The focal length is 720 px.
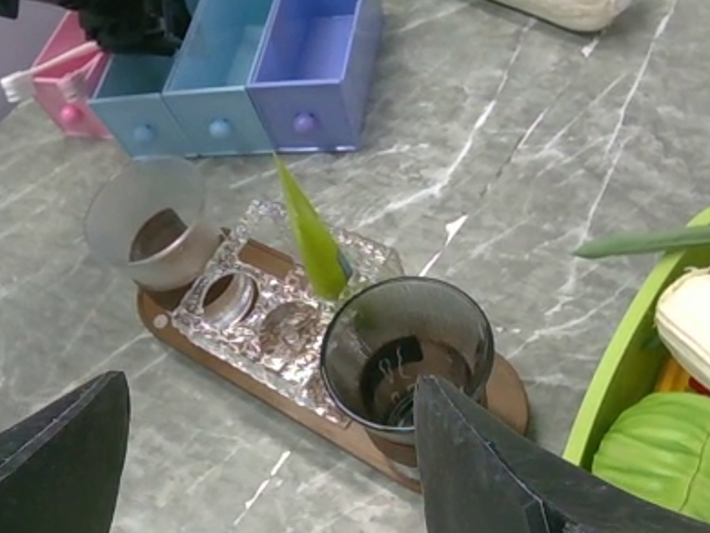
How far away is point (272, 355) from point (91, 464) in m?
0.28

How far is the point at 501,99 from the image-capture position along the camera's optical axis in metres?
0.59

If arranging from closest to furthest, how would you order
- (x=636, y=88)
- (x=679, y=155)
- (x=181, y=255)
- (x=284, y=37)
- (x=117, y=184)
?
(x=181, y=255) → (x=117, y=184) → (x=679, y=155) → (x=636, y=88) → (x=284, y=37)

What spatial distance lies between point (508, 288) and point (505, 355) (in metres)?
0.05

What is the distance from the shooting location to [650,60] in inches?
22.78

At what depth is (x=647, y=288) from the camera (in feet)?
1.29

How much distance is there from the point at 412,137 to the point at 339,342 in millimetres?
279

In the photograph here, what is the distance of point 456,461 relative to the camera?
0.11 m

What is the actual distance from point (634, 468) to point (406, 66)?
41.6 centimetres

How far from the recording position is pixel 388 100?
0.62m

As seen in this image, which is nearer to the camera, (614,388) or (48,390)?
(614,388)

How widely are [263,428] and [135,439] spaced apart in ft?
0.32

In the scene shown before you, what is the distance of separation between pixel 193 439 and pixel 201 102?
267mm

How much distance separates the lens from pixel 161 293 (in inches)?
17.82

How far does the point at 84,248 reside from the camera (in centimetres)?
61.4

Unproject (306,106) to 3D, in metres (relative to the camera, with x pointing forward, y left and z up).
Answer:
(0.561, 0.038, 0.124)

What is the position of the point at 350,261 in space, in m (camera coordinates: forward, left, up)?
(0.407, 0.003, 0.003)

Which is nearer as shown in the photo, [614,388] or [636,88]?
[614,388]

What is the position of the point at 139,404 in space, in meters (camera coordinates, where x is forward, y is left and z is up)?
(0.517, 0.160, -0.103)

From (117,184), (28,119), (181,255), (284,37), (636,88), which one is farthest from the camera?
(28,119)

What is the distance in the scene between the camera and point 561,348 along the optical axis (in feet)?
1.54

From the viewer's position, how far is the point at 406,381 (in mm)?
400

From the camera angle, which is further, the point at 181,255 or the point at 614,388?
the point at 181,255
